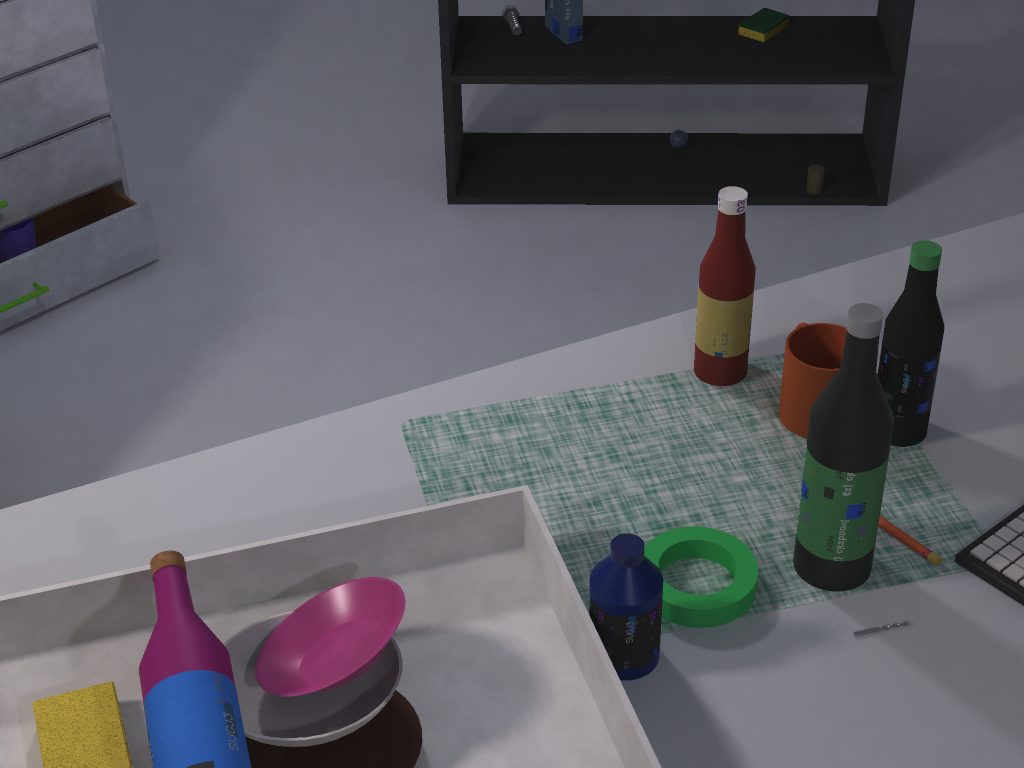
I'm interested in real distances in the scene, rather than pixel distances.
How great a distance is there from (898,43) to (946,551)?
176.6cm

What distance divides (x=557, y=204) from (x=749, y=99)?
0.61 meters

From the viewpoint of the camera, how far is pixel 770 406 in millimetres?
1871

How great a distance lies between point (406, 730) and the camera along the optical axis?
1492 mm

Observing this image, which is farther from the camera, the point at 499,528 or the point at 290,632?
the point at 499,528

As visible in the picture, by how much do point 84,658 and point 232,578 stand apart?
0.15 metres

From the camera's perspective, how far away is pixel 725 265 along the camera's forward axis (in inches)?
71.34

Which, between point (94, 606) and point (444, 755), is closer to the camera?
point (444, 755)

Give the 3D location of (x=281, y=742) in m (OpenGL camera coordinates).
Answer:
(-0.191, -0.298, -1.417)

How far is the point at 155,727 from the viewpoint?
1365 mm

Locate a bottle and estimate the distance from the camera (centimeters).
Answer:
[725, 296], 182.8 centimeters

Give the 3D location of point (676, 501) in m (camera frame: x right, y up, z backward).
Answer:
(0.169, -0.120, -1.750)

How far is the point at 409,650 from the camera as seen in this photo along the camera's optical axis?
1.59m

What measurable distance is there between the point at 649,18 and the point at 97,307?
124.5 centimetres

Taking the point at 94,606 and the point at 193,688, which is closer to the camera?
the point at 193,688

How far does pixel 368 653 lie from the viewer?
1.48 meters

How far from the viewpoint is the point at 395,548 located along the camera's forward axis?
165.0 centimetres

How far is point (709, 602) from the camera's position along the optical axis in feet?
5.25
